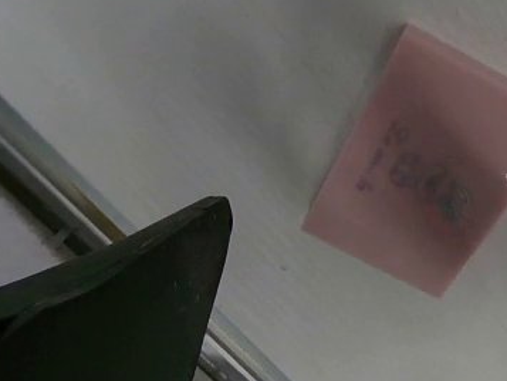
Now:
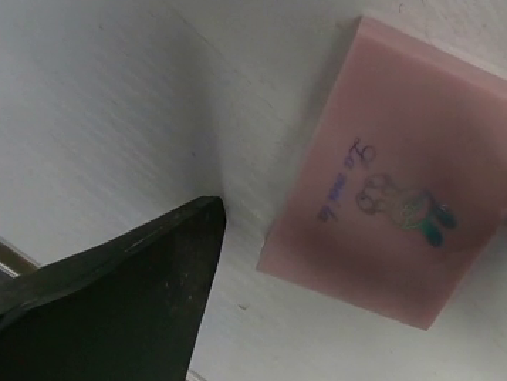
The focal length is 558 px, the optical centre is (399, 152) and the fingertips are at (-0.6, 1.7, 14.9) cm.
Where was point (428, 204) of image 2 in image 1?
[448, 182]
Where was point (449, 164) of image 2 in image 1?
[468, 149]
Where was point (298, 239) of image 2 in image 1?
[338, 205]
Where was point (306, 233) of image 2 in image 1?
[344, 200]
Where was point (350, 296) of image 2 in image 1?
[375, 260]
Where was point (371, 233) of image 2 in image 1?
[398, 204]
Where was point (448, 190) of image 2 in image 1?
[466, 172]
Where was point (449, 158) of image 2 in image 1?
[468, 144]
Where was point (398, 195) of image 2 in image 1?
[424, 172]
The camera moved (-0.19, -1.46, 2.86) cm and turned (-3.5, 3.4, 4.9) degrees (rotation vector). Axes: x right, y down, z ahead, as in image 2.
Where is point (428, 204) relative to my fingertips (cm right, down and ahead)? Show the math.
Same point in image 1: (448, 182)
Lens distortion: small
With the camera's turn undone = (448, 182) rotated by (3.5, -3.4, -4.9) degrees = (416, 145)
Parallax in y = 145 - 204 = -59 px
Pixels from centre = 145 - 152 = -7 px
Depth = (focal length * move down - pixels from centre * move ahead) / parallax = (558 * (-1.46) - (-7) * 2.86) / (-59) = (-814.68 - (-20.02)) / (-59) = -794.66 / (-59) = 13.5 cm
Right of the camera = (x - centre x) * depth / focal length = (428 - 399) * 13.5 / 558 = 0.7 cm
Down from the camera = (y - centre y) * depth / focal length = (204 - 152) * 13.5 / 558 = 1.3 cm
Offset = (right, down, depth) - fingertips = (0.7, 1.3, 13.5) - (-0.6, 1.7, 14.9) = (1.3, -0.4, -1.4) cm
Between the fingers? maybe
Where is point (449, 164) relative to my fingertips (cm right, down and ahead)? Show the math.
Same point in image 1: (468, 149)
Lens distortion: small
With the camera's turn undone = (468, 149) rotated by (3.5, -3.4, -4.9) degrees = (433, 111)
Parallax in y = 111 - 164 = -53 px
Pixels from centre = 111 - 152 = -41 px
Depth = (focal length * move down - pixels from centre * move ahead) / parallax = (558 * (-1.46) - (-41) * 2.86) / (-53) = (-814.68 - (-117.26)) / (-53) = -697.42 / (-53) = 13.2 cm
Right of the camera = (x - centre x) * depth / focal length = (449 - 399) * 13.2 / 558 = 1.2 cm
Down from the camera = (y - centre y) * depth / focal length = (164 - 152) * 13.2 / 558 = 0.3 cm
Offset = (right, down, depth) - fingertips = (1.2, 0.3, 13.2) - (-0.6, 1.7, 14.9) = (1.8, -1.4, -1.7) cm
Between the fingers? no
